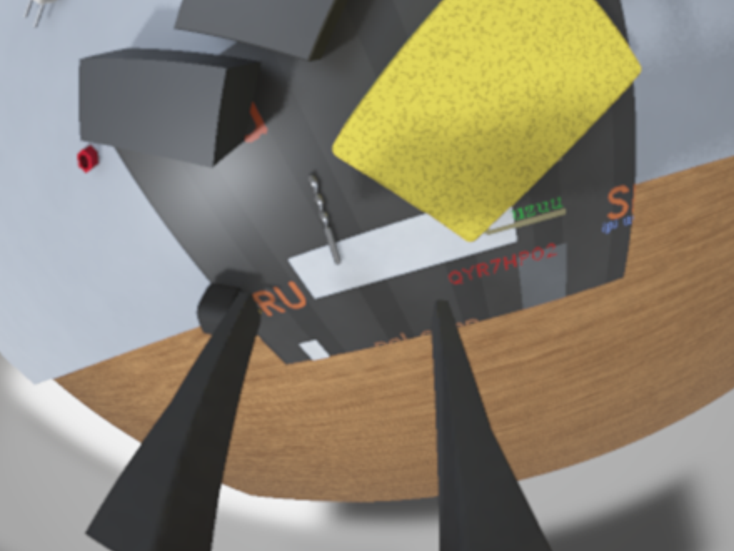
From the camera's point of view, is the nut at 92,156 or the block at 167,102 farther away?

the nut

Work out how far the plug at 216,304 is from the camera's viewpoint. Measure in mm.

approx. 194mm

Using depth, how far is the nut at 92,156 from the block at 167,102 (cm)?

approx. 10.7cm

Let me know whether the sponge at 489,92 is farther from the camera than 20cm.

no

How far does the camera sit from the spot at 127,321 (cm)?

approx. 26.1cm

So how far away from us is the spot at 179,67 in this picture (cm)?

approx. 9.1cm

